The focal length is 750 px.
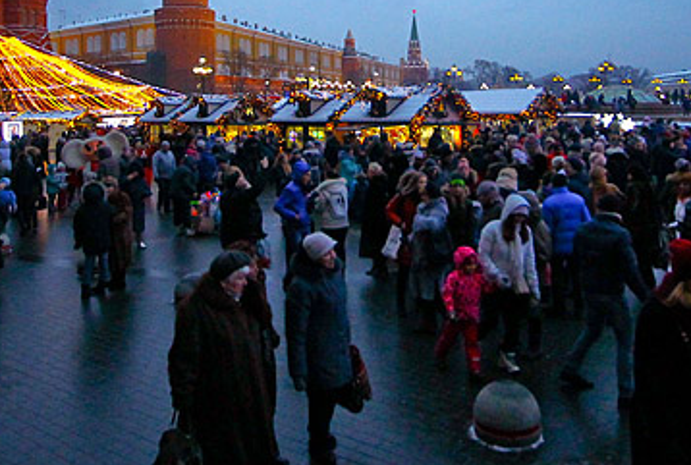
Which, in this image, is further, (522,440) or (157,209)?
(157,209)

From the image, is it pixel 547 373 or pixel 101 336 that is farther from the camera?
pixel 101 336

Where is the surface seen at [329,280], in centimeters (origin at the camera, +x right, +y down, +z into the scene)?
(-11, 29, 498)

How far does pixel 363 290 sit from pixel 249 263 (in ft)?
17.5

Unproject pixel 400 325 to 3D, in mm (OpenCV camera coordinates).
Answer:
(582, 940, 8110)

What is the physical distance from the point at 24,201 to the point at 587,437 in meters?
11.0

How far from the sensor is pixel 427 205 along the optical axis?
7316 millimetres

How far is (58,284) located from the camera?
10.00 meters

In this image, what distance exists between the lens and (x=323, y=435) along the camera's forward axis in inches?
204

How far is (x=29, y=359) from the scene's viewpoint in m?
7.17

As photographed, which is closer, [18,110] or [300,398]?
[300,398]

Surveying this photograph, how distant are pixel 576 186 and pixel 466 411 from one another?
4935 millimetres

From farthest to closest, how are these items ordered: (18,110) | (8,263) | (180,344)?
(18,110)
(8,263)
(180,344)

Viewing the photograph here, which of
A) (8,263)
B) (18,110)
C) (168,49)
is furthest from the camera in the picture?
(168,49)

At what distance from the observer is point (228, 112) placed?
2427 centimetres

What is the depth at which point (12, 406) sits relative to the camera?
613cm

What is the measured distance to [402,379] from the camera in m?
6.61

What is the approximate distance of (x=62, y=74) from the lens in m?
30.1

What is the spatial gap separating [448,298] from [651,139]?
13.6 metres

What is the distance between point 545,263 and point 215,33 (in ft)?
242

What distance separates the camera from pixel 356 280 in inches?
395

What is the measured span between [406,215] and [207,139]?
12651mm

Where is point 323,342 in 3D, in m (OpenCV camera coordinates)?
(-0.14, 0.68, 4.96)
